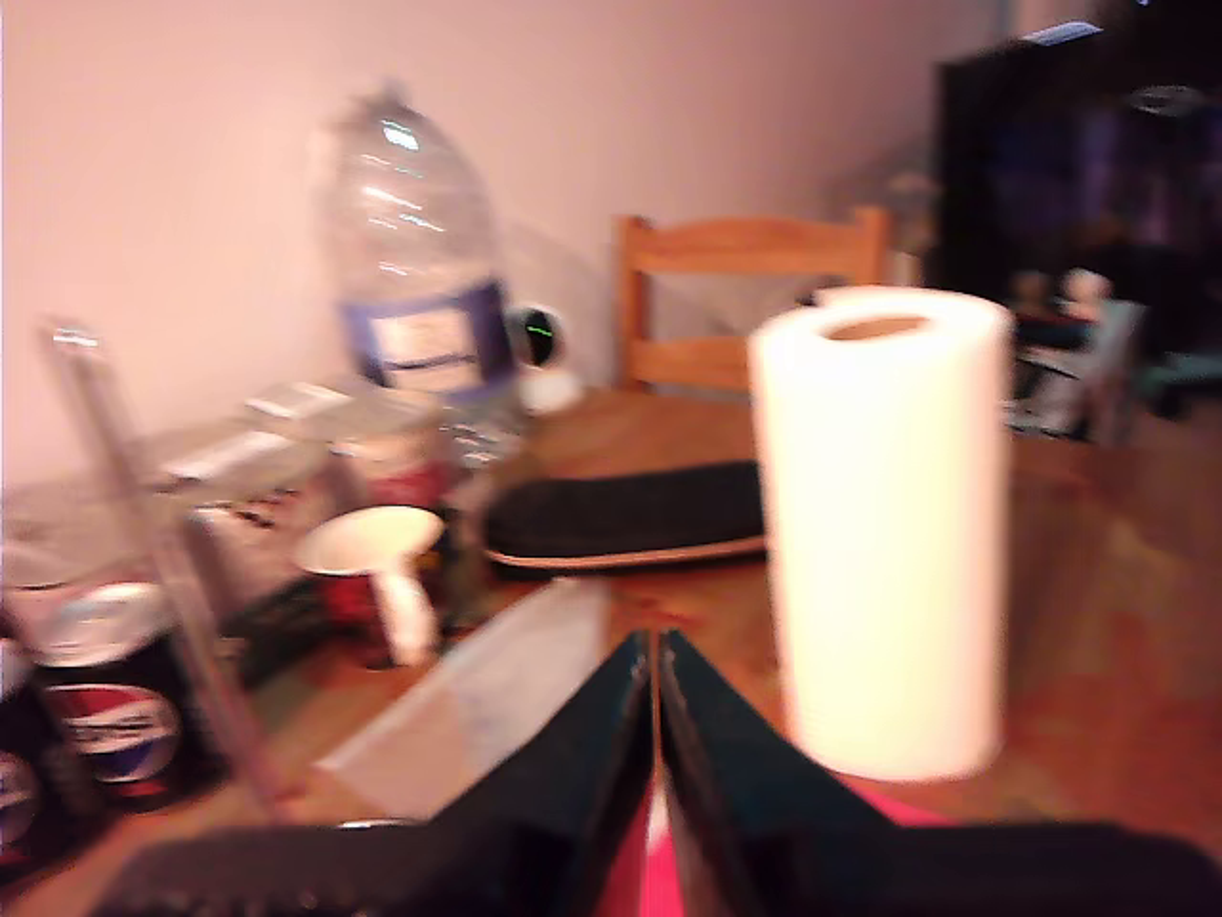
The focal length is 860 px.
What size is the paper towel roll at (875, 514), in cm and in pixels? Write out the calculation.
Real size: about 23.3 cm
Edges: (869, 775), (882, 288)
Size in the image = sqrt((882 - 869)^2 + (775 - 288)^2) = 487 px
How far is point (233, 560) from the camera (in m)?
0.558
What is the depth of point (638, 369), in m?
1.055
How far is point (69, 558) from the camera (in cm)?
49.7
